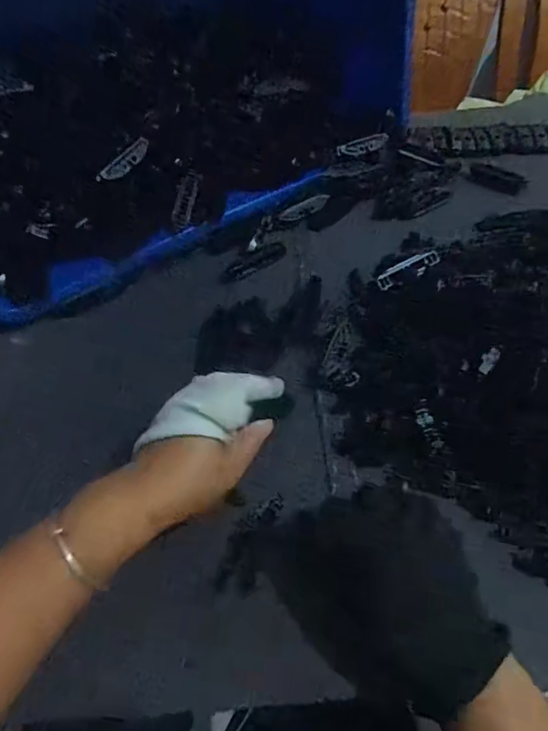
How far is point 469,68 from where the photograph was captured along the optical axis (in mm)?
1402

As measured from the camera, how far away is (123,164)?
58.9 cm

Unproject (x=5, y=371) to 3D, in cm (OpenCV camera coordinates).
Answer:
(-26.3, 0.6, 50.5)

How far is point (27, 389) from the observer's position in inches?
20.17

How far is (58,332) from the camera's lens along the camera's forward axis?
1.772 feet

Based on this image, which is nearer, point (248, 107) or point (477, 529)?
point (477, 529)

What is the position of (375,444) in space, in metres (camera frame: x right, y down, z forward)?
(0.081, 0.063, 0.410)

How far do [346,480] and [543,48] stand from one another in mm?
1477

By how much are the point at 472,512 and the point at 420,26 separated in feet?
4.54

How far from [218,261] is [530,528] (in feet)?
1.35

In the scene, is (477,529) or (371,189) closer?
(477,529)

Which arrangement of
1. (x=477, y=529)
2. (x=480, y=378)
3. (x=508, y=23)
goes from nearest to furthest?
(x=477, y=529) < (x=480, y=378) < (x=508, y=23)

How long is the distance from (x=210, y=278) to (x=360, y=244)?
182 mm

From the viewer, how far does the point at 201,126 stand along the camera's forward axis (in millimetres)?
681

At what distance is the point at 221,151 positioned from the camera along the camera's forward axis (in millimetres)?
707

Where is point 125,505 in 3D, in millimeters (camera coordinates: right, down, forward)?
(-89, 84, 311)

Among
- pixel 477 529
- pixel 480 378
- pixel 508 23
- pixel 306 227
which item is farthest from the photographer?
pixel 508 23

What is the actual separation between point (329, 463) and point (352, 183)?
0.40 m

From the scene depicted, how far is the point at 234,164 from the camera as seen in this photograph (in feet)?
2.36

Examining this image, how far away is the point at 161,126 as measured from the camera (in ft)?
2.16

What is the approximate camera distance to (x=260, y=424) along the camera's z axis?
0.39m

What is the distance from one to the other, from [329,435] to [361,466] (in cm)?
4.0

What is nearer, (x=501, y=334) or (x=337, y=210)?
(x=501, y=334)
